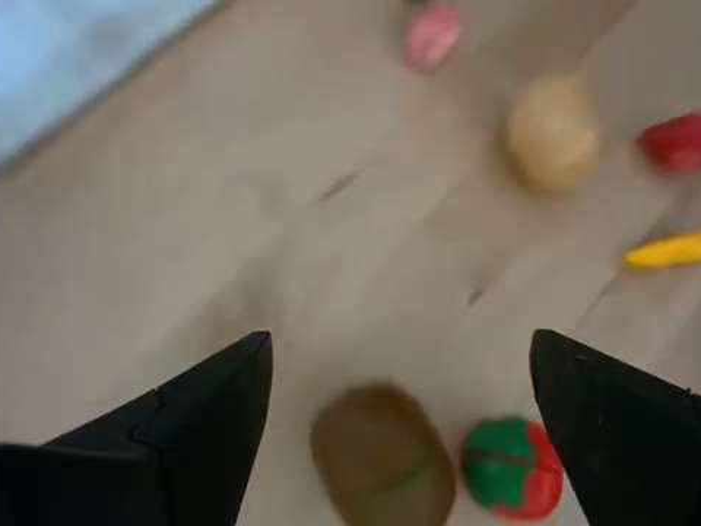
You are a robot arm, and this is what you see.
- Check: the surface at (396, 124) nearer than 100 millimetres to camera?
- nope
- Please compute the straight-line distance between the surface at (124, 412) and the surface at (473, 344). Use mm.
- 192 millimetres
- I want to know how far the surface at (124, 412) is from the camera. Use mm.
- 66 millimetres
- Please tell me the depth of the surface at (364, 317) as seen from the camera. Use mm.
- 223 millimetres
